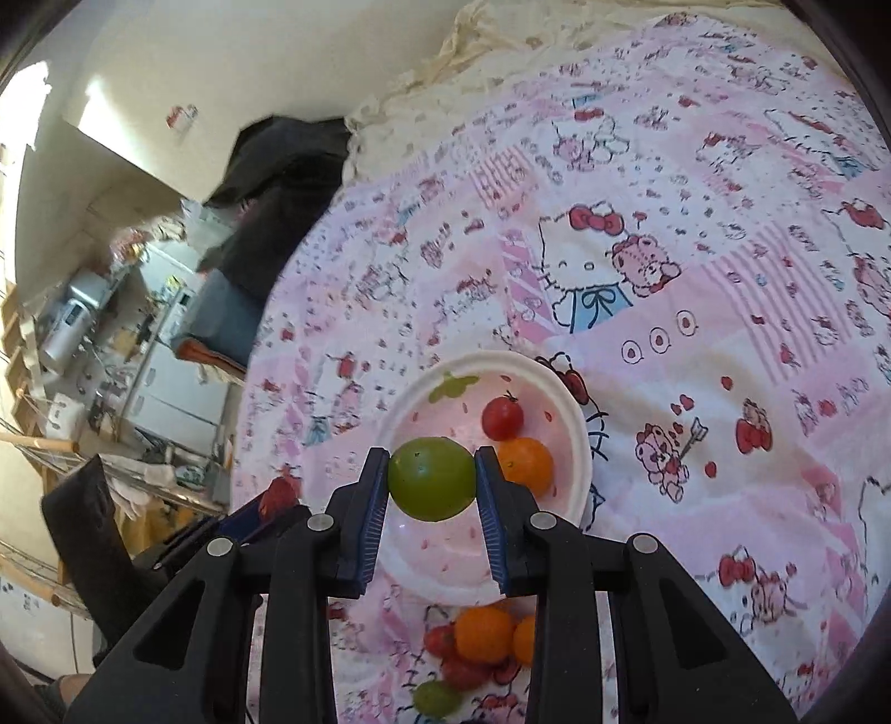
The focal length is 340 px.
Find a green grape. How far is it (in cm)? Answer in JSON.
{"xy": [431, 486], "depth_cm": 11.2}
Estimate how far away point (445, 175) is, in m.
0.49
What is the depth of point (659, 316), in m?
0.19
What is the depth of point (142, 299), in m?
2.24
